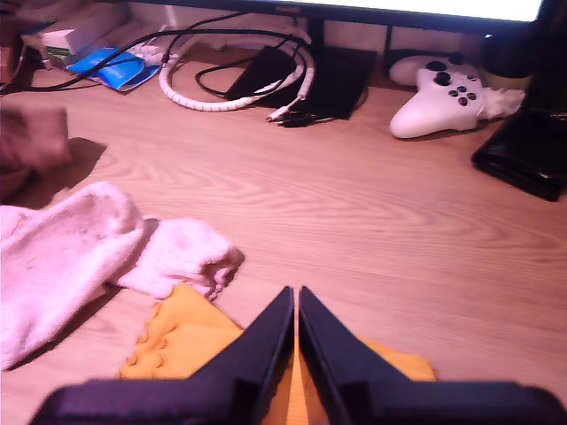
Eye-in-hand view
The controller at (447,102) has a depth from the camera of 17.9 in.
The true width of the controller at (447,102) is 3.4 in.
